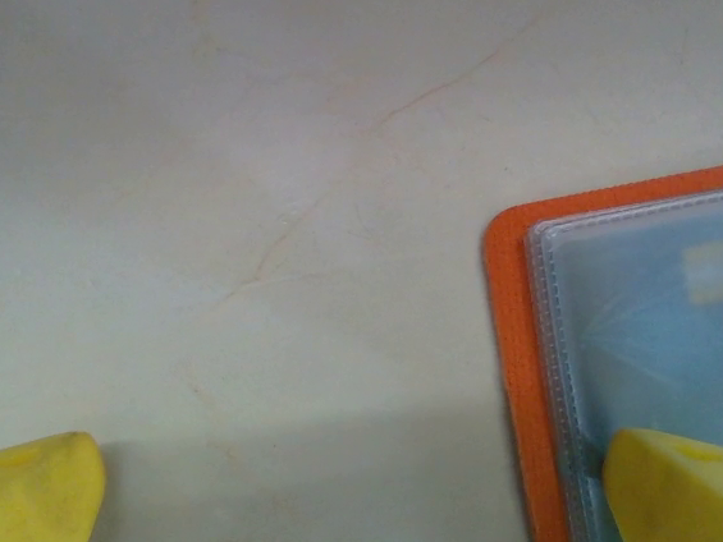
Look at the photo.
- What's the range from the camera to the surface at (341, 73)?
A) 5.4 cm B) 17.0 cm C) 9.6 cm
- C
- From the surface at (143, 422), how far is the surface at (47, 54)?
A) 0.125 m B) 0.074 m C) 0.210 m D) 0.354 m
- B
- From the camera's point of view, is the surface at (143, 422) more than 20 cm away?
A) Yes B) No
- B
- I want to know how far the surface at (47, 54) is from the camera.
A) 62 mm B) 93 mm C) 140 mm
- B
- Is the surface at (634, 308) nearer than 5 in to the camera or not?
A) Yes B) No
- A
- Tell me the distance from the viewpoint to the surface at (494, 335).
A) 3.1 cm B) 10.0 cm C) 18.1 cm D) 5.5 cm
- B
